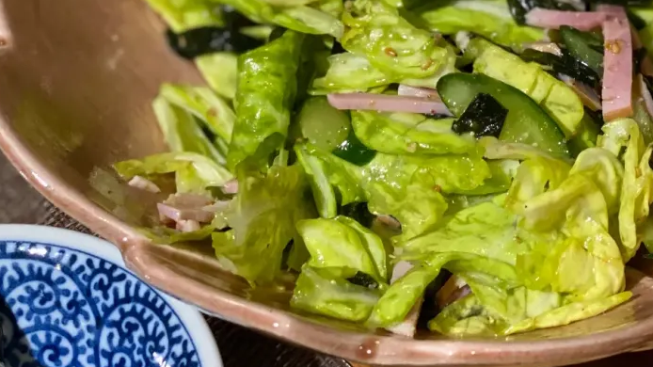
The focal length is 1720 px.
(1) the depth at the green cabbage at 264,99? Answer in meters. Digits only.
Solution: 0.469
